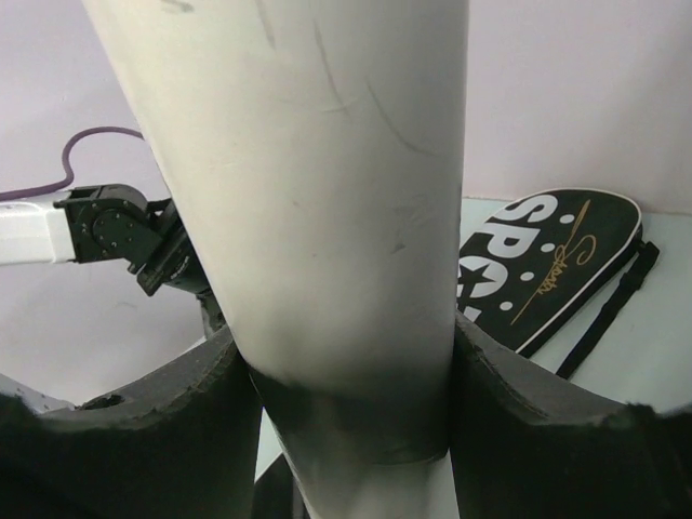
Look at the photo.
Q: In this photo, does the spot at <468, 305> lie less than 30 inches from the point the shot was taken from?
A: yes
Q: Quick one: depth of the spot at <594, 384>?
A: 18.8 inches
Q: Measure how far the spot at <257, 278> and the spot at <631, 199> are from each other.
A: 30.6 inches
Q: What's the range from the camera to the spot at <488, 351>?
A: 4.0 inches
